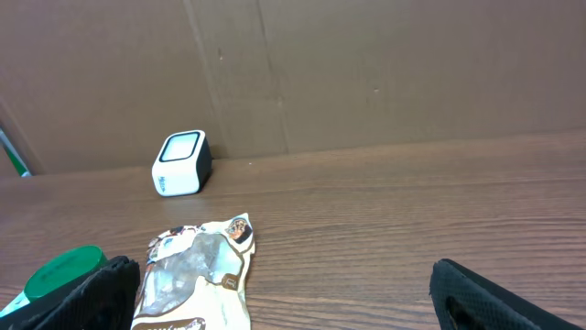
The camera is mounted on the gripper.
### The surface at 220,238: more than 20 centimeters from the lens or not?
Yep.

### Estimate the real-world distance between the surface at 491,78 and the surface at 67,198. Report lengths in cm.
89.3 centimeters.

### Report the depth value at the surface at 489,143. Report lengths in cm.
53.4 centimeters.

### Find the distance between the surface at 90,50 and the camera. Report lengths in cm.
66.2 centimeters.

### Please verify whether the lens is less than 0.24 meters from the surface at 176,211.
Nope.

